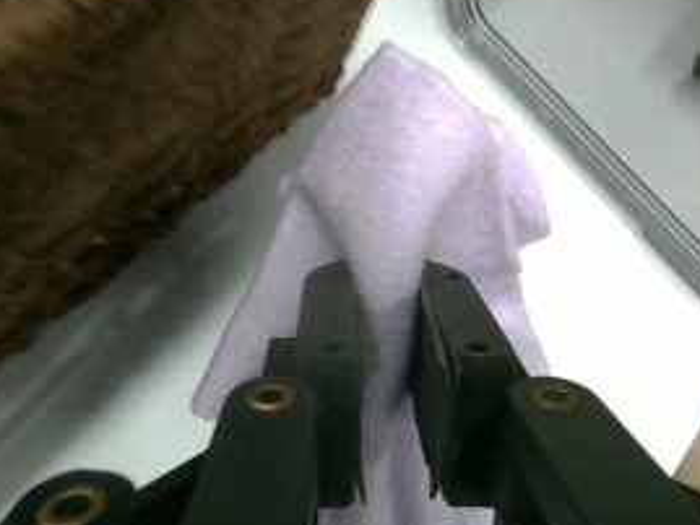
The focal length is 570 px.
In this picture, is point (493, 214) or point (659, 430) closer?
point (493, 214)

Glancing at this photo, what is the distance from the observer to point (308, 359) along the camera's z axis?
0.076m

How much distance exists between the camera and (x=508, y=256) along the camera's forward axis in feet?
0.389

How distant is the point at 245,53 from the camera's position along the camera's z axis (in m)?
0.125

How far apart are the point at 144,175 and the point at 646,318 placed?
187 mm

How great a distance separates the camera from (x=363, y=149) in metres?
0.100

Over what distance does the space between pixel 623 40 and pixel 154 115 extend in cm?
21.8

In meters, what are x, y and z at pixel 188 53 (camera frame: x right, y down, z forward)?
(-0.030, -0.038, 0.103)

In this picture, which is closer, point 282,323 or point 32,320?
point 282,323

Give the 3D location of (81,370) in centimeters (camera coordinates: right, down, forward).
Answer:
(-7.9, 3.2, 16.2)

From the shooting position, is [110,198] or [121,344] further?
[121,344]

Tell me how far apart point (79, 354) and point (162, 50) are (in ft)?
0.344

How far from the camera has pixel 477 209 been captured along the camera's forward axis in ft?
0.373

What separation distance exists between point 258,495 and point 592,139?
0.711 feet

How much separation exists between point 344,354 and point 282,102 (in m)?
0.116

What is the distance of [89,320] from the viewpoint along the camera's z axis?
16.6cm

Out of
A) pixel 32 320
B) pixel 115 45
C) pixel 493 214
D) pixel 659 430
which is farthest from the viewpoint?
pixel 659 430

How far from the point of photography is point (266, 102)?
164mm

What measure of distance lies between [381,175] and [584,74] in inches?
7.05

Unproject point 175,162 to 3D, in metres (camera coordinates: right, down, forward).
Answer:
(-0.046, -0.026, 0.148)

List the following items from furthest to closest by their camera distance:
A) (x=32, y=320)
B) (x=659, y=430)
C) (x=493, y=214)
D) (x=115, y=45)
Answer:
(x=659, y=430)
(x=32, y=320)
(x=493, y=214)
(x=115, y=45)

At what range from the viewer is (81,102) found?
88 millimetres

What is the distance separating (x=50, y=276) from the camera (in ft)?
0.459
